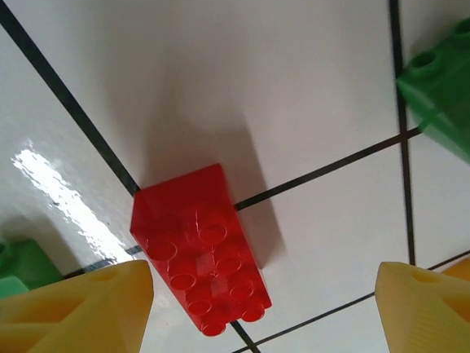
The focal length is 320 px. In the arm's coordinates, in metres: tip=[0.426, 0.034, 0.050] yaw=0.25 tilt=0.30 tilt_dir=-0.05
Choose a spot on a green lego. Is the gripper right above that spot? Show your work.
Green lego: at (460, 87)
Where the gripper would land: (249, 235)
Offset right in the picture ≈ 0.066 m
Offset up in the picture ≈ 0.046 m
Picture right, in the arm's axes = (cos(yaw), sin(yaw)) = (cos(0.25), sin(0.25)) = (0.969, 0.247)
Picture up, in the arm's axes = (-sin(yaw), cos(yaw)) = (-0.247, 0.969)
Move = offset right × picture right + offset up × picture up = 0.066 × (0.969, 0.247) + 0.046 × (-0.247, 0.969) = (0.053, 0.061) m
New position = tip + move = (0.426, 0.034) + (0.053, 0.061) = (0.479, 0.095) m
Distance to move = √(0.053² + 0.061²) = 0.081 m
Lined up (within 0.02 m)? 0.081 ≥ 0.02, so no
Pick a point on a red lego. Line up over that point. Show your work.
Red lego: at (185, 226)
Where the gripper would land: (249, 235)
Offset right in the picture ≈ -0.020 m
Offset up in the picture ≈ 0.008 m
Picture right, in the arm's axes = (cos(yaw), sin(yaw)) = (cos(0.25), sin(0.25)) = (0.969, 0.247)
Picture up, in the arm's axes = (-sin(yaw), cos(yaw)) = (-0.247, 0.969)
Move = offset right × picture right + offset up × picture up = -0.020 × (0.969, 0.247) + 0.008 × (-0.247, 0.969) = (-0.021, 0.003) m
New position = tip + move = (0.426, 0.034) + (-0.021, 0.003) = (0.405, 0.037) m
Distance to move = √((-0.021)² + 0.003²) = 0.021 m
Lined up before the move (within 0.02 m)? 0.021 ≥ 0.02, so no
